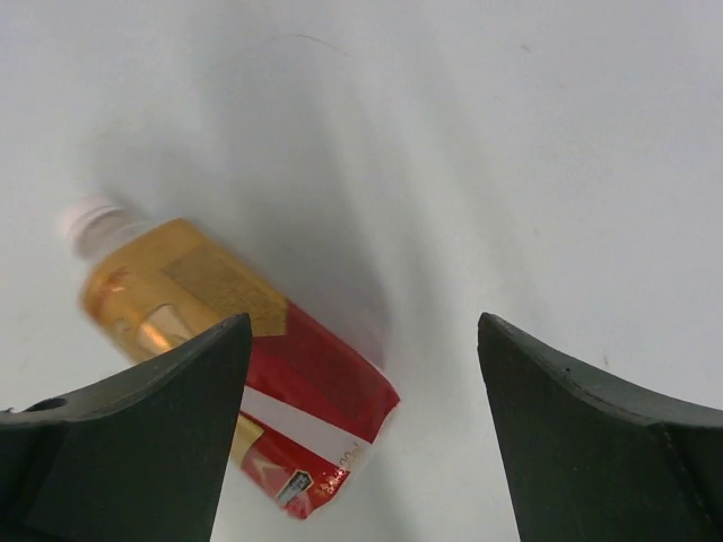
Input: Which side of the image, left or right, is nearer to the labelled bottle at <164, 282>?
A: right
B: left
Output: B
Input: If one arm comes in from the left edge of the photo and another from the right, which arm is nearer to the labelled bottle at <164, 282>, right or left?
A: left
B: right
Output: A
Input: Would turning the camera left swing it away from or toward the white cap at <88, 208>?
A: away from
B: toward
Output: B
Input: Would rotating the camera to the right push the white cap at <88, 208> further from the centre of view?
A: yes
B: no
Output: A
